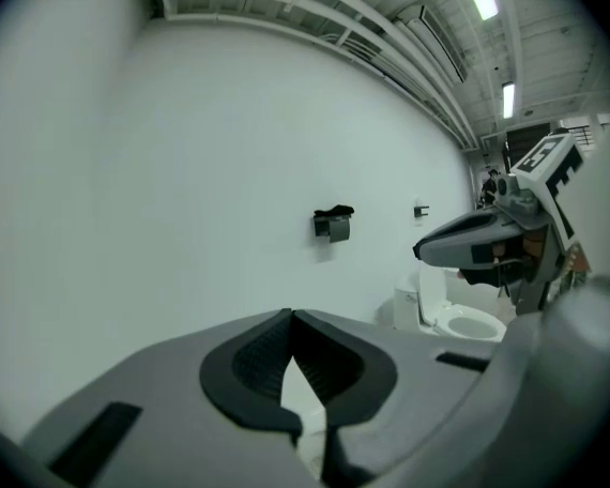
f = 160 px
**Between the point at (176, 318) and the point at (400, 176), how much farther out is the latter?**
about 718 millimetres

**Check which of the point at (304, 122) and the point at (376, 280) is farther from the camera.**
the point at (376, 280)

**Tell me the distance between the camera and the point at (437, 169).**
about 1773 millimetres

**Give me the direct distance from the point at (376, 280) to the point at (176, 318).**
about 1208 millimetres

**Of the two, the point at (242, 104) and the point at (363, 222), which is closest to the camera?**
the point at (242, 104)

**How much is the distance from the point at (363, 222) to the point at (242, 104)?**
about 996 millimetres

